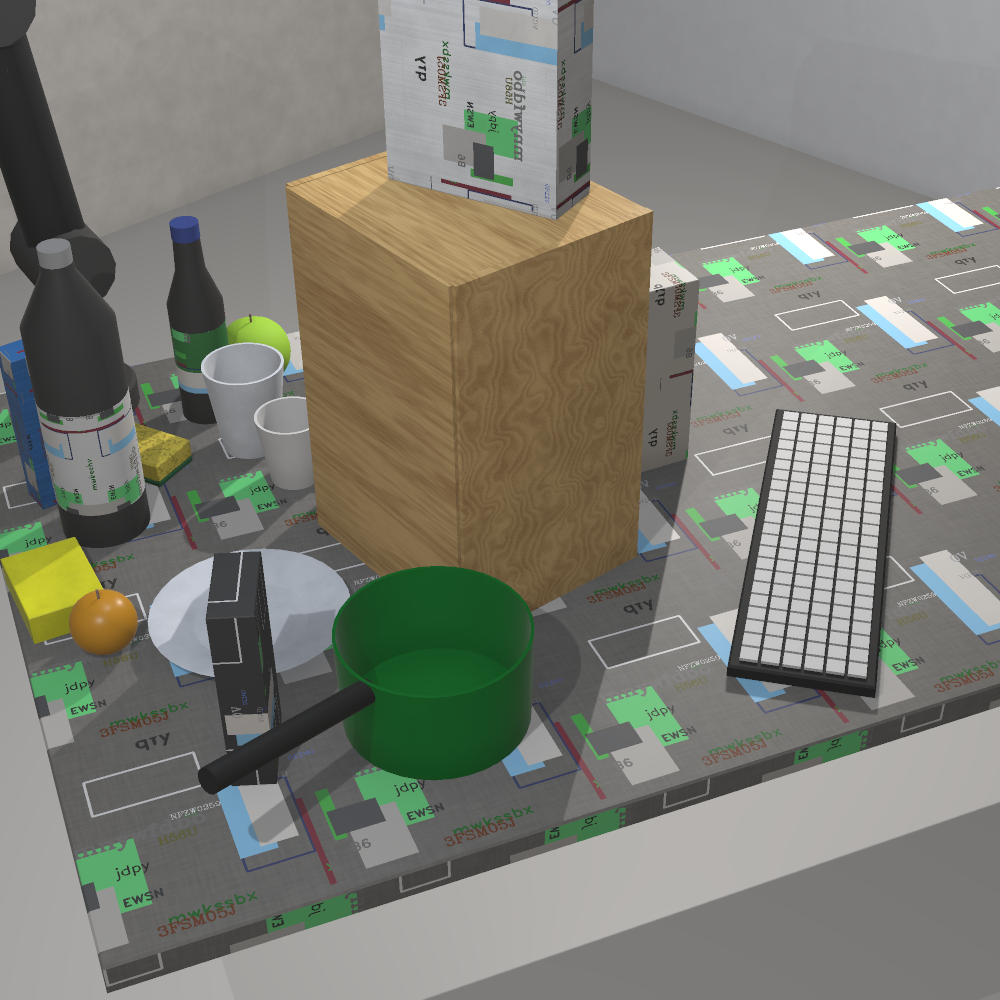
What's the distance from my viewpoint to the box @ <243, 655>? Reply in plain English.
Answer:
I'd say 1.25 m.
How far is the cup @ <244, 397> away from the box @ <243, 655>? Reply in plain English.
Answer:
Somewhere around 0.48 m.
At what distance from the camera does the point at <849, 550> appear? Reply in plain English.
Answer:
Maybe 1.56 m.
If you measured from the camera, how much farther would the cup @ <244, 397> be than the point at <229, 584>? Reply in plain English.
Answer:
Something like 0.41 m.
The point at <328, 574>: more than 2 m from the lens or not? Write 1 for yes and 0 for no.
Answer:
0
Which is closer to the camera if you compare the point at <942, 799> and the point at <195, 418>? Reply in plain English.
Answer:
It's the point at <195, 418>.
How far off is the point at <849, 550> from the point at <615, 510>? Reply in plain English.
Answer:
Straight line: 0.23 m.
